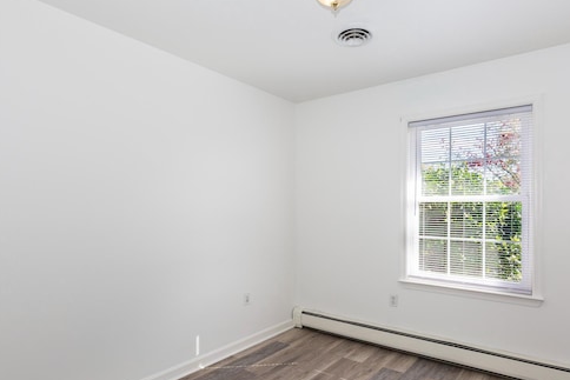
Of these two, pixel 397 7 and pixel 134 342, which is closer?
pixel 397 7

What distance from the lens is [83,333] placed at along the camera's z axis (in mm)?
2345

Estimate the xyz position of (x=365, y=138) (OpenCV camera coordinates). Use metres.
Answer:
(0.84, -0.53, 3.58)

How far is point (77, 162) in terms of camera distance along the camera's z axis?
93.8 inches

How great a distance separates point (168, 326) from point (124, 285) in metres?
0.52

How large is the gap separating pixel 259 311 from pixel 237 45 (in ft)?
8.18

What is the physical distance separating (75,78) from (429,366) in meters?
3.42

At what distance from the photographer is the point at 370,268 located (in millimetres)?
3474

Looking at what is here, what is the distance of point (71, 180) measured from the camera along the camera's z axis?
2.35 meters

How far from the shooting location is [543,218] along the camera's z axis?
2.52 metres

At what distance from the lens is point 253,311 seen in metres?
3.54

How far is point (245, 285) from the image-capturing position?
3.48m

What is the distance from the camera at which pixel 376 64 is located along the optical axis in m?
2.98

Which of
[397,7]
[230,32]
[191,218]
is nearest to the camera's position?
[397,7]

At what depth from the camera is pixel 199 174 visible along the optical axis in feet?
10.2

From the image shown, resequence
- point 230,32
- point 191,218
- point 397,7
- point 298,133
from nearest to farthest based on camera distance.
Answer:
point 397,7 < point 230,32 < point 191,218 < point 298,133

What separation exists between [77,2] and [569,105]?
3.36m

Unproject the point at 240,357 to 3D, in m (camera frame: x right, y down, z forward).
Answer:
(-0.40, 1.53, 3.20)

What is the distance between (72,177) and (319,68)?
6.79 ft

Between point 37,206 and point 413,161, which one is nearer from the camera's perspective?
point 37,206

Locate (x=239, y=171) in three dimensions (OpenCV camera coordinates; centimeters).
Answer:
(-43, -18, 348)

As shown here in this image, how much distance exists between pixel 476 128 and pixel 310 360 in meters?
2.50

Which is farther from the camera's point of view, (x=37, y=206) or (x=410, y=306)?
(x=410, y=306)
